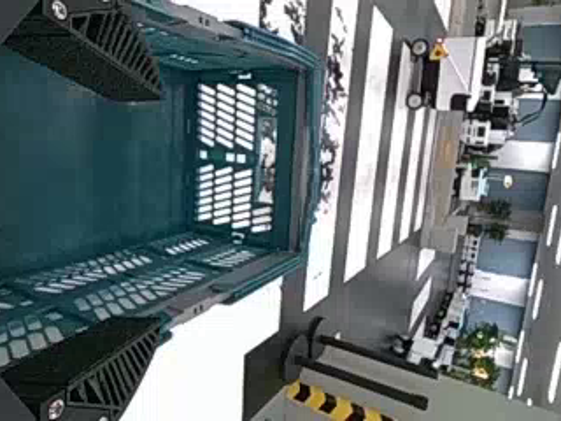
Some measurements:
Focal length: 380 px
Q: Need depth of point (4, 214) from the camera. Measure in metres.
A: Around 0.283 metres.
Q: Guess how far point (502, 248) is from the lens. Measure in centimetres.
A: I'd estimate 1286.4 centimetres.
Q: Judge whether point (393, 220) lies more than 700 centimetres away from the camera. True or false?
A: false
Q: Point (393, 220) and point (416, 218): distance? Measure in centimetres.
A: ~135.6 centimetres
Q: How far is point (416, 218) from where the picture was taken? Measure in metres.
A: 5.497 metres from the camera.
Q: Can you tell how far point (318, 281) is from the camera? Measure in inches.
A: The camera is 108.0 inches from point (318, 281).
